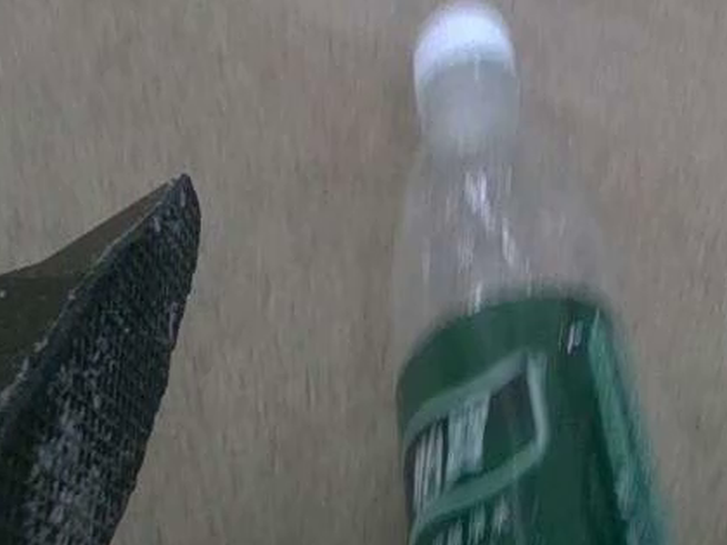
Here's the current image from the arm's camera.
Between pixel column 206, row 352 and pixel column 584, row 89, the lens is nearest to pixel column 206, row 352.
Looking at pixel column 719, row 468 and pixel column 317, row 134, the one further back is pixel column 317, row 134.
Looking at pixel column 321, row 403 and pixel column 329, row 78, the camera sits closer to pixel column 321, row 403.
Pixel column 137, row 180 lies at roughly 27.1 cm from the camera.
